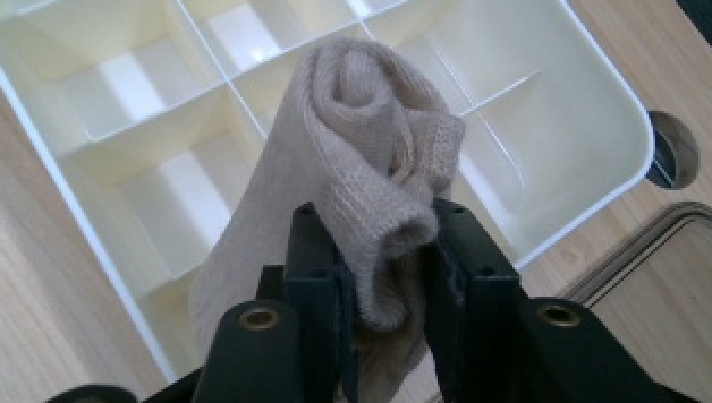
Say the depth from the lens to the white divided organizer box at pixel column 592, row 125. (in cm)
around 21.9 cm
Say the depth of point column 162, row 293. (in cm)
around 17.9 cm
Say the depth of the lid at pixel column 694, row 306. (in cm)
around 27.2 cm
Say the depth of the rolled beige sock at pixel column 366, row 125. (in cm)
around 8.4 cm
